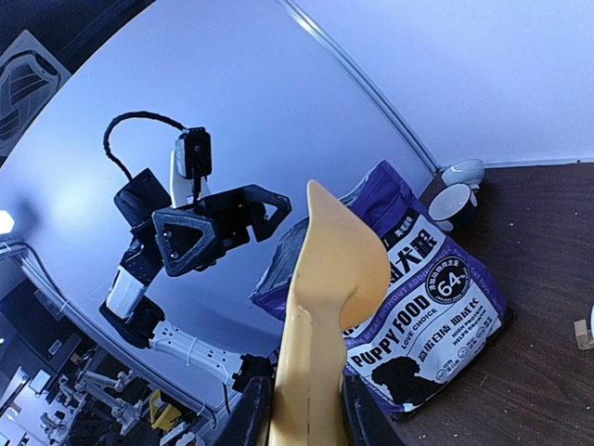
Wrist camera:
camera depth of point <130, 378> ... 1102 mm
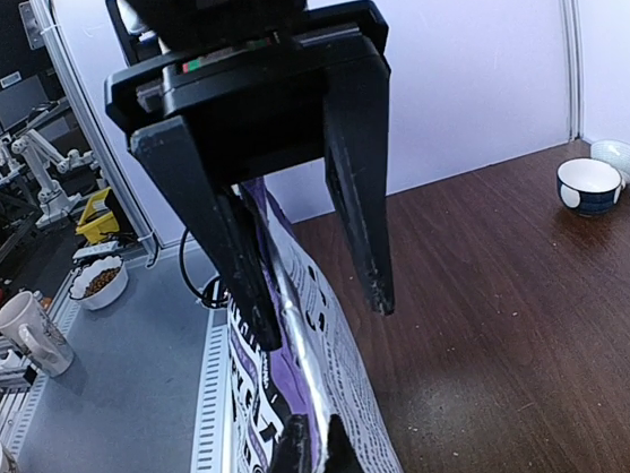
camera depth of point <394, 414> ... 374 mm
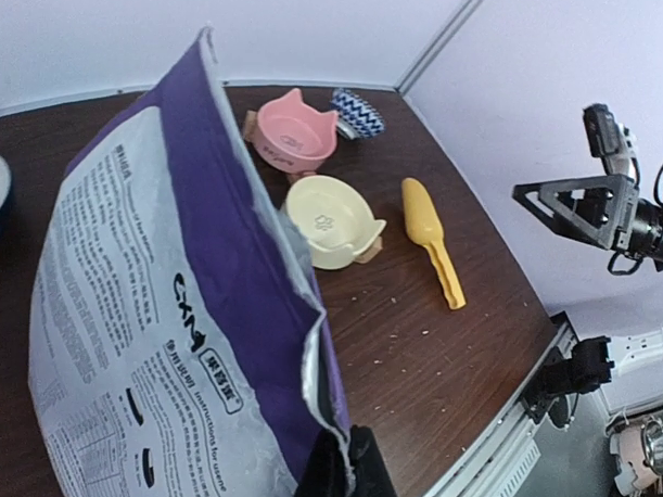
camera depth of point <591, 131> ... 293 mm
